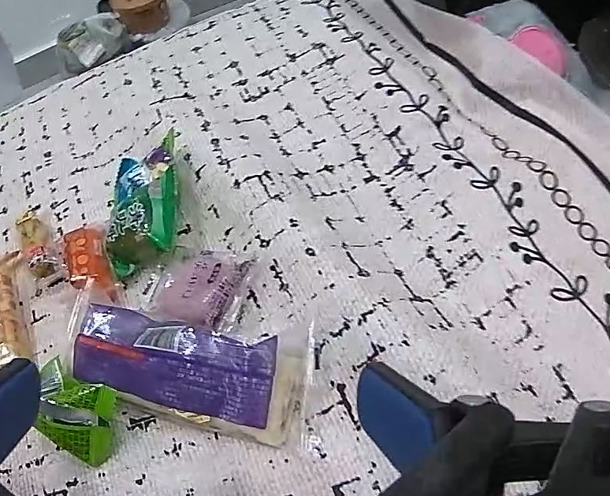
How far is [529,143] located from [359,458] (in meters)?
0.197

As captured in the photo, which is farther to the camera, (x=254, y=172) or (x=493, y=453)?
(x=254, y=172)

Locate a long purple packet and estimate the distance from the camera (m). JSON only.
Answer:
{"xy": [180, 366], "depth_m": 0.260}

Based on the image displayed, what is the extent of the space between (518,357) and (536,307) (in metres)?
0.026

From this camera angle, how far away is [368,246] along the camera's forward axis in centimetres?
31.3

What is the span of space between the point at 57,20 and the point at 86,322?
1.293 meters

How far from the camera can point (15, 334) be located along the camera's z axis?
29.8 centimetres

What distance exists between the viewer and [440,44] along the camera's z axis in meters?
0.397

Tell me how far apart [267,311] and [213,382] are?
59mm

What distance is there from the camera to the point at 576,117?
31.2 cm

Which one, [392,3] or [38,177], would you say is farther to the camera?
[392,3]

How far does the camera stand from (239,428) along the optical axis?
258 millimetres

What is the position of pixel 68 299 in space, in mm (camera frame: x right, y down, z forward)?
(-139, 31, 329)

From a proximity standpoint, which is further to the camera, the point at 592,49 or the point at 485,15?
the point at 592,49

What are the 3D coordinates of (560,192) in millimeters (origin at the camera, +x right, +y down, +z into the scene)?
(138, -28, 293)

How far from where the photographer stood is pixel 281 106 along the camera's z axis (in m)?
0.393

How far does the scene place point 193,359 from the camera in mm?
260

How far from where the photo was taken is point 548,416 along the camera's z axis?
0.232 m
